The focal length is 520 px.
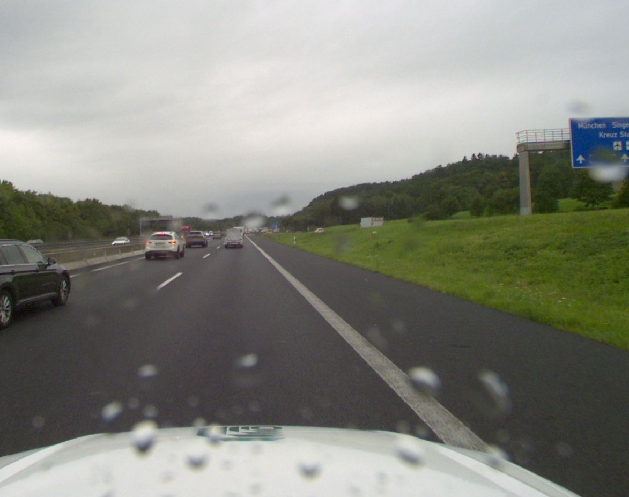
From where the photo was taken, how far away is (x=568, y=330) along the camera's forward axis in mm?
8582

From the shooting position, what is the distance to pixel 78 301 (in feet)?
36.4

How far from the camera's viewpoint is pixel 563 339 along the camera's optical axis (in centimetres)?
767

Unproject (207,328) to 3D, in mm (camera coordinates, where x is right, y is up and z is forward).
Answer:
(-1721, -1229, 7990)

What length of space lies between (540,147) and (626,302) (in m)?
36.7

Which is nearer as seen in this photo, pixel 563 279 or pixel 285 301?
pixel 285 301

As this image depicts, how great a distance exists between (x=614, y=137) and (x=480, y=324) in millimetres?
43657

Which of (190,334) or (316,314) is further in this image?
(316,314)

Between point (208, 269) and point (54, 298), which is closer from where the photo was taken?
point (54, 298)

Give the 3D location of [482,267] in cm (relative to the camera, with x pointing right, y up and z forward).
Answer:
(546, -59, 1885)

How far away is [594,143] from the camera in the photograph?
45.4 metres

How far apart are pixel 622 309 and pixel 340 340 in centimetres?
516

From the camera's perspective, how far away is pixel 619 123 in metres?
45.9

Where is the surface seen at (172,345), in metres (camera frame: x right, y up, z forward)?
(-1.97, -1.29, 6.86)

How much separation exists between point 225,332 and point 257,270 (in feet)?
39.6

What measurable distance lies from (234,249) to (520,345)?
136 ft

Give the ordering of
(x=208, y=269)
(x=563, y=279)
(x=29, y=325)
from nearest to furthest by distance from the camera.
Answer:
(x=29, y=325) < (x=563, y=279) < (x=208, y=269)

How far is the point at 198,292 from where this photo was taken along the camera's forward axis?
12720mm

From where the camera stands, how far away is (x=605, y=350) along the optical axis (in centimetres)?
708

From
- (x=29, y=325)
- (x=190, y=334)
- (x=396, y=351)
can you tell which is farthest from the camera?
(x=29, y=325)

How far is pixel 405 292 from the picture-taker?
12.9 meters

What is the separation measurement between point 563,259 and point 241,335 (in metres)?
11.3

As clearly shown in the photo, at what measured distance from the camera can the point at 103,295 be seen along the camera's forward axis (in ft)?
40.1
